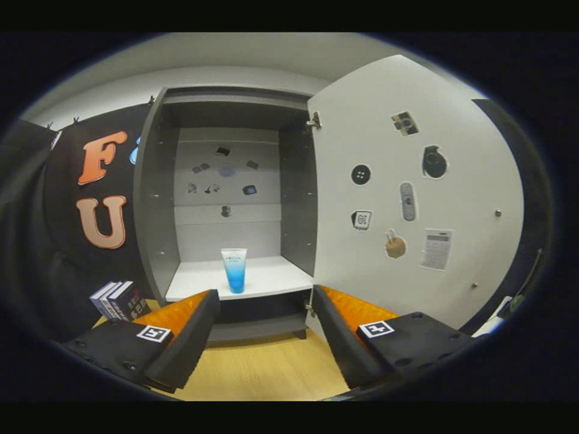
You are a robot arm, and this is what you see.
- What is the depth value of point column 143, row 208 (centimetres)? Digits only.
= 28.8
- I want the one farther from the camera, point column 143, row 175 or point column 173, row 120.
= point column 173, row 120
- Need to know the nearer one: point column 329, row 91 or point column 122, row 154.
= point column 329, row 91
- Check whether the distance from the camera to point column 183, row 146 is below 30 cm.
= no
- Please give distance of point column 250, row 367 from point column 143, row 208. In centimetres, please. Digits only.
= 53.6
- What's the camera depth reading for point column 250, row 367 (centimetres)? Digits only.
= 38.1
